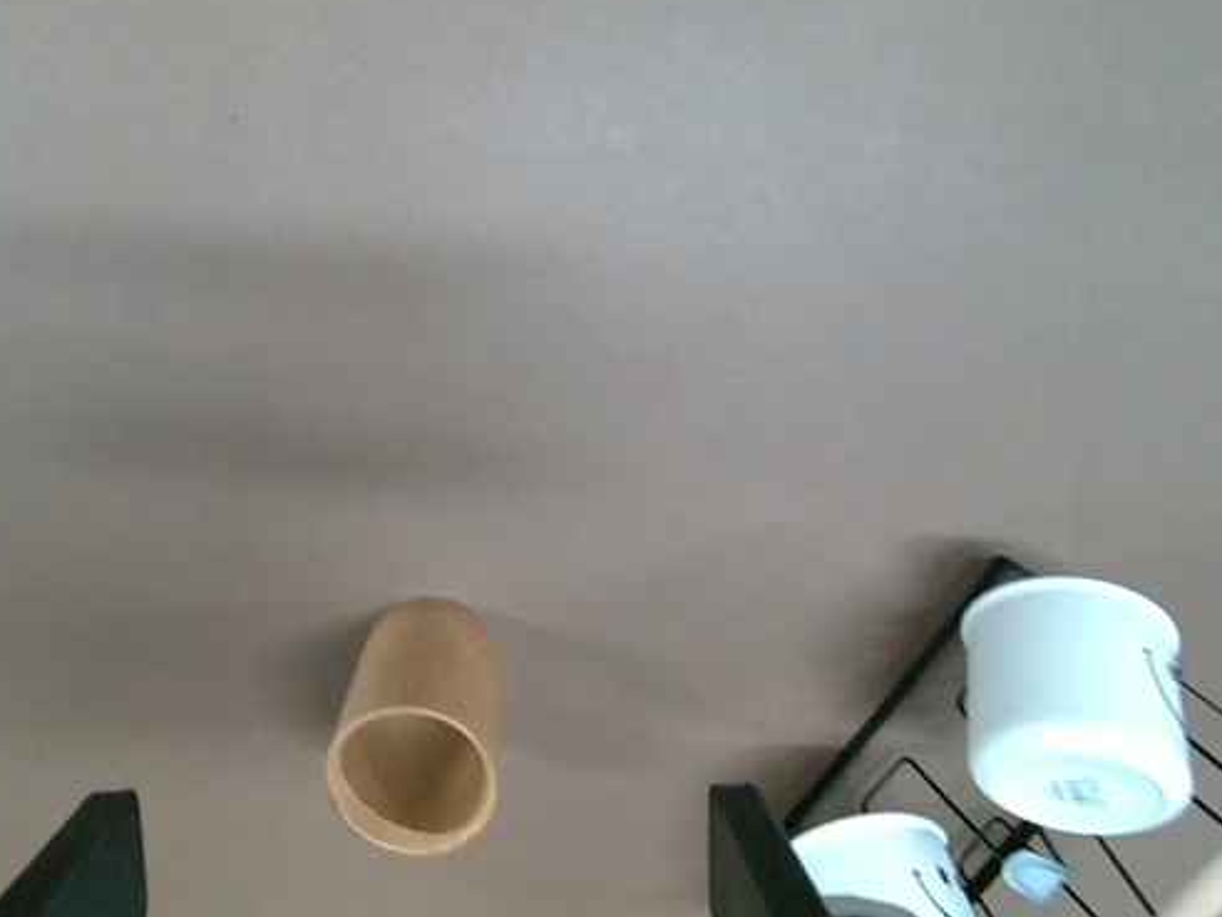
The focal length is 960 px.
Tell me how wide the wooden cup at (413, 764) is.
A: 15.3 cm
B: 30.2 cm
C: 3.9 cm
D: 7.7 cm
D
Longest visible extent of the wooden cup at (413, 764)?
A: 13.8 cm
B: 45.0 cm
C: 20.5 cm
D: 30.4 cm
A
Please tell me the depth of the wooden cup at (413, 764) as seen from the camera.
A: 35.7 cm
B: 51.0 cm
B
